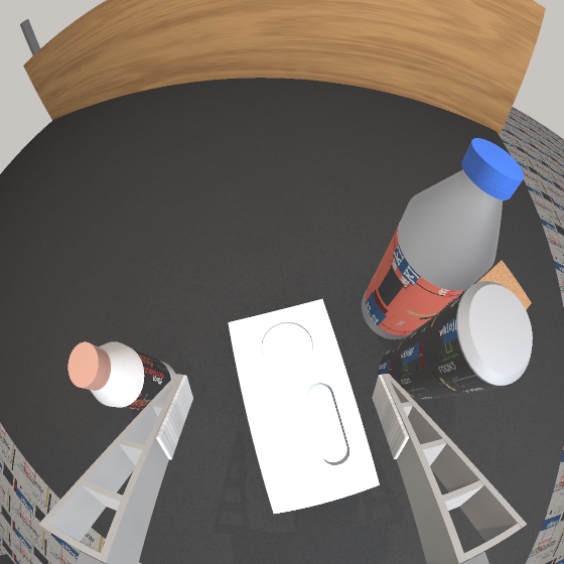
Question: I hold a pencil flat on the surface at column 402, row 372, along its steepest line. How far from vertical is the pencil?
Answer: 0 deg

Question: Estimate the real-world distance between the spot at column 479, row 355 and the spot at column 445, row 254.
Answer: 5.3 cm

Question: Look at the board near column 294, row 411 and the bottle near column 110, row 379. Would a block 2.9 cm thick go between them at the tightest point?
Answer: yep

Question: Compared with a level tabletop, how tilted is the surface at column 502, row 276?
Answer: 0 deg

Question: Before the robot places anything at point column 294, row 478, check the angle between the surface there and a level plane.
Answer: 0 deg

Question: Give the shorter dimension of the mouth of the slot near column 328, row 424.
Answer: 2.2 cm

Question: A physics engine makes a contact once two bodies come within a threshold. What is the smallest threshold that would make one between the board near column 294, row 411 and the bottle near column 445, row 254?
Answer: 3.6 cm

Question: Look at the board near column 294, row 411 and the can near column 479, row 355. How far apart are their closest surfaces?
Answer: 2.8 cm

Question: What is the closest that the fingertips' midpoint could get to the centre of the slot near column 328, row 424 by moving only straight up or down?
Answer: 3.8 cm

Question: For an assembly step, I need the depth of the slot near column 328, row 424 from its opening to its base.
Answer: 1.2 cm

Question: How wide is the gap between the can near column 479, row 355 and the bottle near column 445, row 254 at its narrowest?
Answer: 0.6 cm

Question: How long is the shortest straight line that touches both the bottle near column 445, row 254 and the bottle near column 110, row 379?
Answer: 18.4 cm

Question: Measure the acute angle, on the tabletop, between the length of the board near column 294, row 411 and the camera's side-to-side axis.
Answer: 76 deg

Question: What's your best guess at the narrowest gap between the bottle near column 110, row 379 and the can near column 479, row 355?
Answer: 18.0 cm

